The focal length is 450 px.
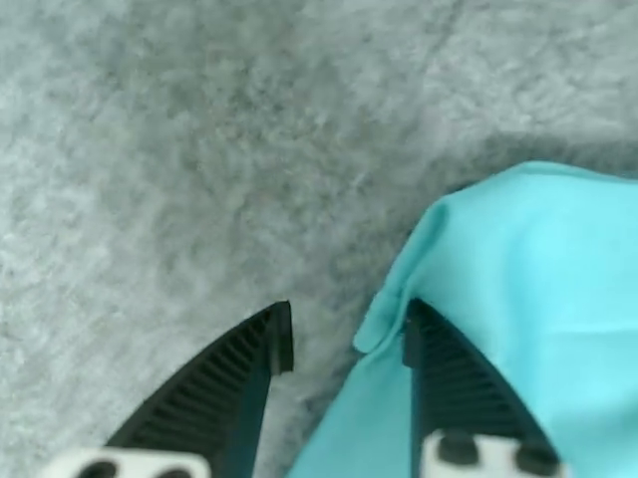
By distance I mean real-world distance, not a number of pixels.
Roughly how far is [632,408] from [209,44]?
0.480 ft

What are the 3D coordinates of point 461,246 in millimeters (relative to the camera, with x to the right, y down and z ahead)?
(37, 2, 116)

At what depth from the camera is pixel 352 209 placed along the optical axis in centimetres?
12.1

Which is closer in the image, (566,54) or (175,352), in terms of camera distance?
(566,54)

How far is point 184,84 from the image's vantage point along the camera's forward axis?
0.117 m

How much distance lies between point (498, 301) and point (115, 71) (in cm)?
11.7

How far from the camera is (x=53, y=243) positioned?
13.0 cm

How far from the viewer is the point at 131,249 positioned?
0.128 m

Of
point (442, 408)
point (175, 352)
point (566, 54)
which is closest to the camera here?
point (442, 408)

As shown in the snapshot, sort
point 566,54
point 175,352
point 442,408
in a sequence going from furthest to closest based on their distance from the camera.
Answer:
point 175,352 → point 566,54 → point 442,408

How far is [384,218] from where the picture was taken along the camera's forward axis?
4.77 inches

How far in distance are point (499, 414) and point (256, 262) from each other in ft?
0.234

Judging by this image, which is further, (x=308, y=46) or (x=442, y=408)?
(x=308, y=46)

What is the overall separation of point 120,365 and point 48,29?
9.6cm

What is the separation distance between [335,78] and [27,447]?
6.00 inches

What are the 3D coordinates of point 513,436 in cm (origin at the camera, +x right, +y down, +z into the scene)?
(3.4, 3.4, 7.9)

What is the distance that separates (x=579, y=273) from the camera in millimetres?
116

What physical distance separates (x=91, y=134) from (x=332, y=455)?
0.112 m

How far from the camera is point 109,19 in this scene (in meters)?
0.114

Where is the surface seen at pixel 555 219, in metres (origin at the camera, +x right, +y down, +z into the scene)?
(0.059, -0.005, 0.111)

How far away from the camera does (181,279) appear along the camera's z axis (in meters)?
0.130

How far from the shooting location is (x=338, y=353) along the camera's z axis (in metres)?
0.132
